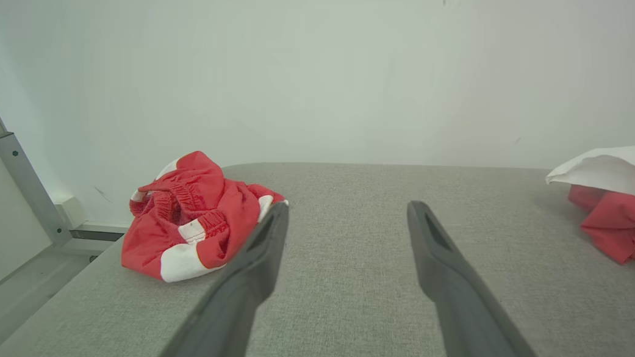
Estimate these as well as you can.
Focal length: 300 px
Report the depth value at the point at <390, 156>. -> 65.1 cm
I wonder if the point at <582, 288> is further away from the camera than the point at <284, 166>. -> no
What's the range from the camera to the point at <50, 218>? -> 80.2 cm
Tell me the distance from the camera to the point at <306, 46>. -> 60.9 cm
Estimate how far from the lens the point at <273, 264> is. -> 8.8 cm
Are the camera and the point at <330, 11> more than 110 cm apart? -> no
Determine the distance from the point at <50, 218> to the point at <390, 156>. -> 87.9 cm
